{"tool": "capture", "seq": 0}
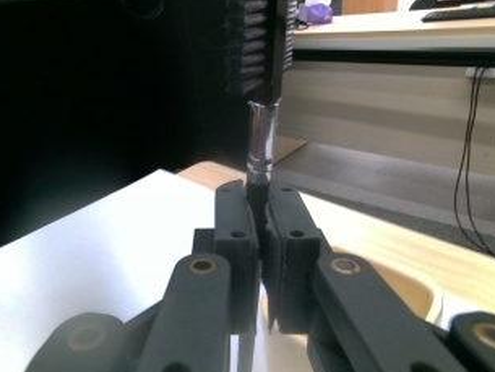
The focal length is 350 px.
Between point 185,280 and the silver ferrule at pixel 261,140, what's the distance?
0.041 metres

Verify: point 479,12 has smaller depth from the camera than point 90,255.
no

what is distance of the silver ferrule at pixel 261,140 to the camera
0.090 metres

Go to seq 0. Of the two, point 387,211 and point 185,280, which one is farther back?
point 387,211

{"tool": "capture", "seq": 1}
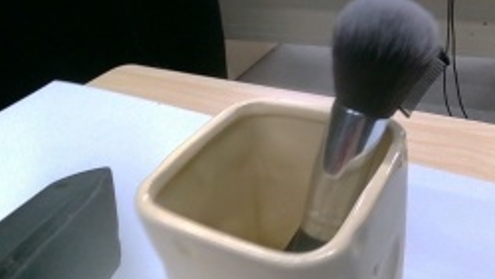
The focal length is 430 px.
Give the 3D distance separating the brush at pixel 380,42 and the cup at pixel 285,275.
0.074 metres

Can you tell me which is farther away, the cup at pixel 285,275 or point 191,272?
point 191,272

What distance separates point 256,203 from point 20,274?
0.161 metres

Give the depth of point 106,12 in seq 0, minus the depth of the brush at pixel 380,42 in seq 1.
1.022 metres

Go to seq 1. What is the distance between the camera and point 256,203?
0.219 metres

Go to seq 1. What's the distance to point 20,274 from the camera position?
0.063 metres

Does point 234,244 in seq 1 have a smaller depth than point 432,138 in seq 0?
yes

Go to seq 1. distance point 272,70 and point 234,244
1.689 metres

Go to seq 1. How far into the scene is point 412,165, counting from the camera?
0.298 metres

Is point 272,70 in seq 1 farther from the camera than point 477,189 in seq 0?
yes

